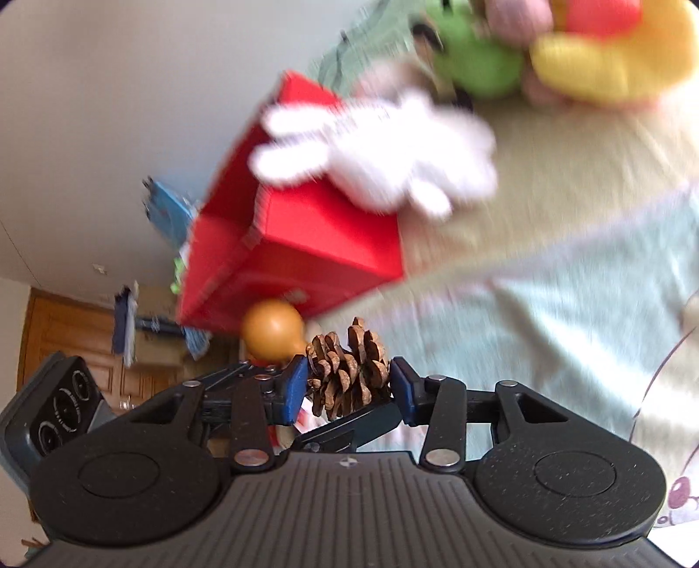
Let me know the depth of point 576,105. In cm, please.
~16.9 cm.
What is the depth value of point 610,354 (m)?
~0.139 m.
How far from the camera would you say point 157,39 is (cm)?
~53.7 cm.
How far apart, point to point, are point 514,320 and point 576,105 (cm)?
~16.8 cm.
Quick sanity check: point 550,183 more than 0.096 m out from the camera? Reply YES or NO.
YES.
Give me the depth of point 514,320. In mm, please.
~197 mm.
